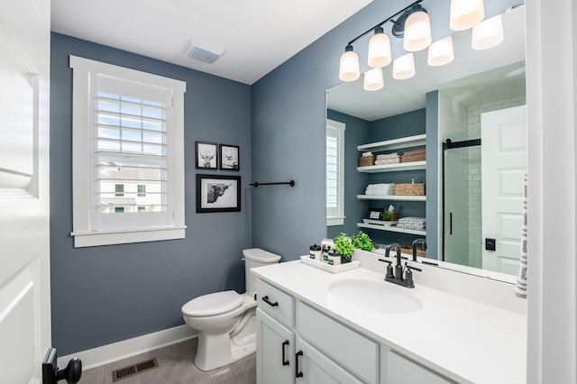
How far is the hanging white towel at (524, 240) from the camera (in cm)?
63.4
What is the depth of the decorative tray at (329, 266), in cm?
174.4
